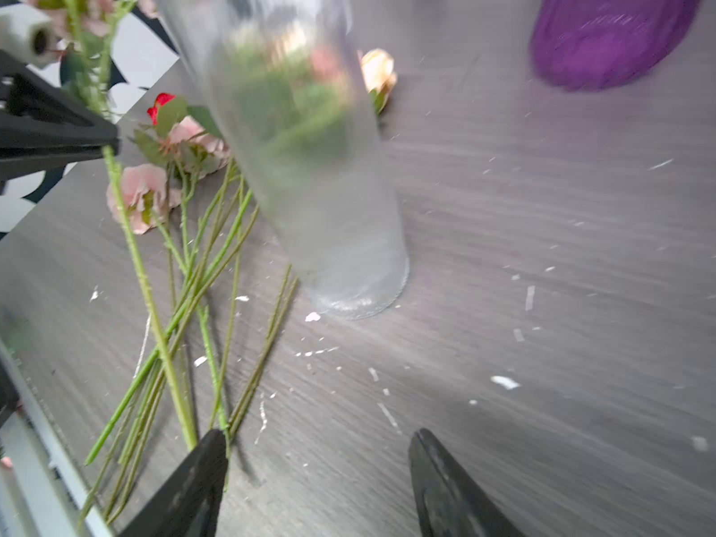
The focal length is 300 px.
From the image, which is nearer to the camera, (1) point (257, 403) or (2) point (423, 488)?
(2) point (423, 488)

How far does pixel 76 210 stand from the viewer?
1.385 ft

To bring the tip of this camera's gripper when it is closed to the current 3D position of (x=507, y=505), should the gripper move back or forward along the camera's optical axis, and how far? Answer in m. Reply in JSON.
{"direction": "forward", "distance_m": 0.074}

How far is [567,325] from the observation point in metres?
0.204

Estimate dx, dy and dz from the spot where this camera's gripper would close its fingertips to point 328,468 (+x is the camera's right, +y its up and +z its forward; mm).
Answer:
(-6, -67, 96)

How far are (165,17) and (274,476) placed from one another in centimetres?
23.3

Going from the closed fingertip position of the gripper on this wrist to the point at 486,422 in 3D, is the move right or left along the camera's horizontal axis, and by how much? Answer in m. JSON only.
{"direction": "right", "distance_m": 0.087}

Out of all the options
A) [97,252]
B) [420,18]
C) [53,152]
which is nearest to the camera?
[53,152]

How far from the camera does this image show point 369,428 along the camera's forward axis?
196 mm

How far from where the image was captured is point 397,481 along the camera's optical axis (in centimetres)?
17.9

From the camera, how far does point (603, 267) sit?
0.714ft

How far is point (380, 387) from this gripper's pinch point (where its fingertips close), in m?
0.119

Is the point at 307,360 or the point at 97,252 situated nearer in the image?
the point at 307,360

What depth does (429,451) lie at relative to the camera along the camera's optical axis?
83 millimetres

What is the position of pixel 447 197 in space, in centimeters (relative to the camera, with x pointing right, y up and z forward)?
(7.4, 5.7, 27.3)

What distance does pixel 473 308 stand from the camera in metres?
0.221

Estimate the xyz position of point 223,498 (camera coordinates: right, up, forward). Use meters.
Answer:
(-0.037, -0.059, 0.077)

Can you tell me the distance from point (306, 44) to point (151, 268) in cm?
30.8

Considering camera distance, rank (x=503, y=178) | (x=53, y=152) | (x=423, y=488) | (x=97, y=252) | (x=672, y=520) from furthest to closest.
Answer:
(x=97, y=252)
(x=503, y=178)
(x=53, y=152)
(x=672, y=520)
(x=423, y=488)

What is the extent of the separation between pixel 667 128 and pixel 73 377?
553mm

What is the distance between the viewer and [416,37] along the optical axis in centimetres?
41.6

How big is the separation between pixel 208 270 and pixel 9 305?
32.7cm

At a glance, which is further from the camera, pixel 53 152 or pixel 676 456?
pixel 53 152

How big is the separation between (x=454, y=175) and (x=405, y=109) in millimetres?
113

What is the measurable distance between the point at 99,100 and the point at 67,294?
23.9 cm

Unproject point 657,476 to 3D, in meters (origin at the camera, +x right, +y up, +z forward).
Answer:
(0.142, -0.094, 0.163)

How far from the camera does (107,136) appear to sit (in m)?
0.209
